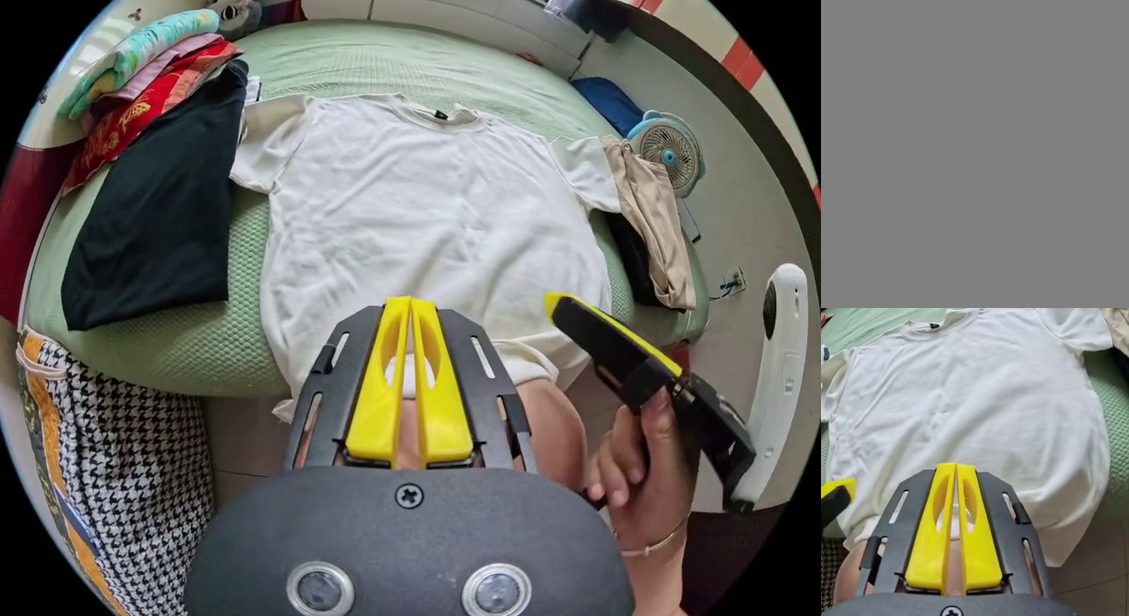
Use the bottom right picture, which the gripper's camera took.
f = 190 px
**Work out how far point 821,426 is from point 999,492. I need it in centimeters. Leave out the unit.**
45.6

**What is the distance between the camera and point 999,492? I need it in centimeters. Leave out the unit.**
9.5

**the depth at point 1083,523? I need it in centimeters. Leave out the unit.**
24.2

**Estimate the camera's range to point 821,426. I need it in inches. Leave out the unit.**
13.6

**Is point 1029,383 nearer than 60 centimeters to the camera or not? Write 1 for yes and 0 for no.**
1

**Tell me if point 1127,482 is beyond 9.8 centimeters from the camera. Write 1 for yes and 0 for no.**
1

